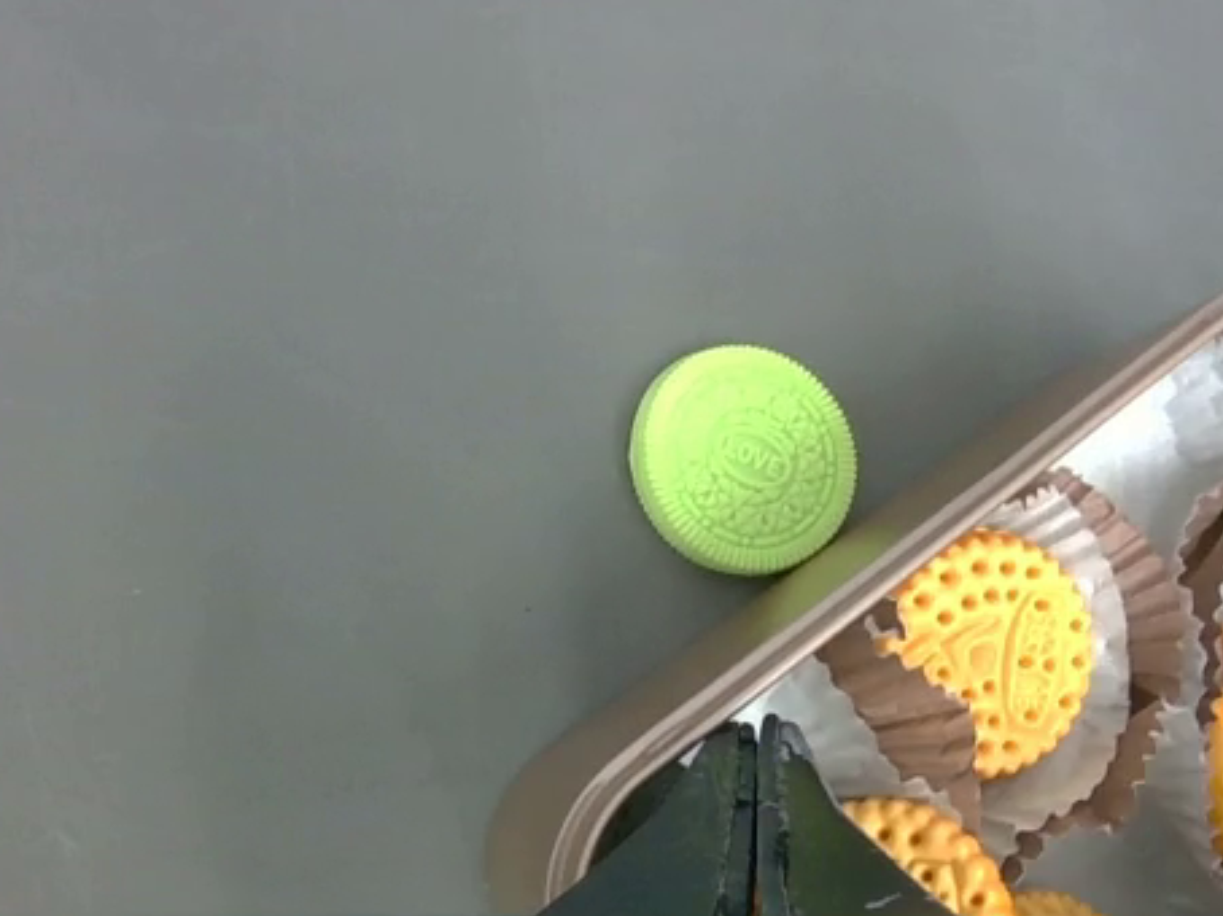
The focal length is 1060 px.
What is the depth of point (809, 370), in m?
0.214
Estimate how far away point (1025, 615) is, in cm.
19.4
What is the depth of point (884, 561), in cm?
16.9
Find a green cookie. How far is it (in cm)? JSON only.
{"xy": [742, 456], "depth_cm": 20.1}
